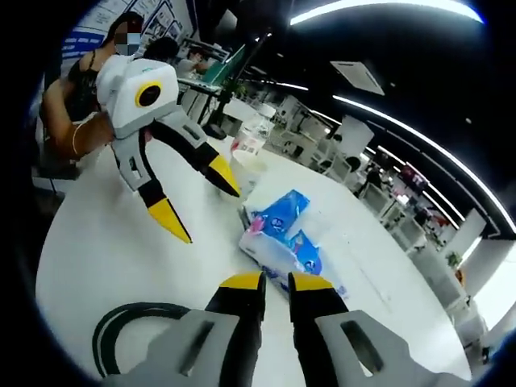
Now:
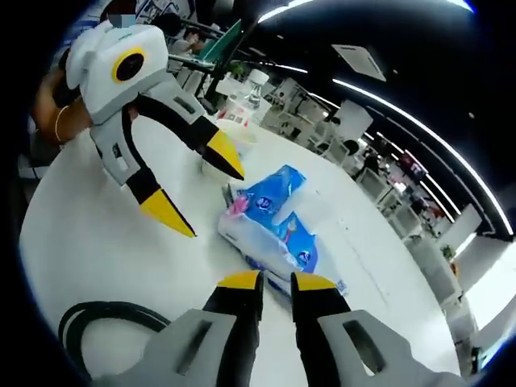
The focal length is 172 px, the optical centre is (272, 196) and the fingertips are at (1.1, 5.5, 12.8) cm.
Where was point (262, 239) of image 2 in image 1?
[277, 251]
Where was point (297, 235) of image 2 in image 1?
[304, 247]
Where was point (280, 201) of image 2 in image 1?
[290, 221]
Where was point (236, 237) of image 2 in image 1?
[255, 250]
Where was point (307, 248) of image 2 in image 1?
[312, 258]
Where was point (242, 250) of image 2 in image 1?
[259, 261]
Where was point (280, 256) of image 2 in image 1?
[291, 264]
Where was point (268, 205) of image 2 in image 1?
[281, 225]
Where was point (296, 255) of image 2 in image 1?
[303, 263]
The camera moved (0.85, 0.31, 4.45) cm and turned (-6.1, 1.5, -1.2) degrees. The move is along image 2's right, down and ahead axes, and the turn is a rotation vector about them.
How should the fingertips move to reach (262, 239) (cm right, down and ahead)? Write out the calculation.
Match in image 1: (277, 251)
Lens distortion: small
With the camera's turn undone = (277, 251) rotated by (6.1, -1.5, 1.2) degrees = (271, 231)
Parallax in x = 271 − 262 = 9 px, too small to triangulate
Estimated depth ≈ 16.6 cm
Right of the camera ≈ -1.0 cm
Down from the camera ≈ 4.3 cm
Offset = (right, down, depth) − fingertips = (-1.0, 4.3, 16.6) − (1.1, 5.5, 12.8) = (-2.1, -1.2, 3.8) cm
Would the fingertips close on that exact spot? no
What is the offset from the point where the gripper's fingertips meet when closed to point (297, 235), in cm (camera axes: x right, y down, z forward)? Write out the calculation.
Match in image 1: (304, 247)
Lens distortion: small
With the camera's turn undone = (304, 247) rotated by (6.1, -1.5, 1.2) degrees = (298, 228)
Parallax in y = 228 − 235 = -7 px, too small to triangulate
Estimated depth ≈ 17.7 cm
Right of the camera = (x − centre x) × depth ÷ focal length = (297 − 272) × 17.7 ÷ 172 = 2.6 cm
Down from the camera = (y − centre y) × depth ÷ focal length = (235 − 196) × 17.7 ÷ 172 = 4.0 cm
Offset = (right, down, depth) − fingertips = (2.6, 4.0, 17.7) − (1.1, 5.5, 12.8) = (1.5, -1.5, 4.9) cm
Would the fingertips close on that exact spot? no
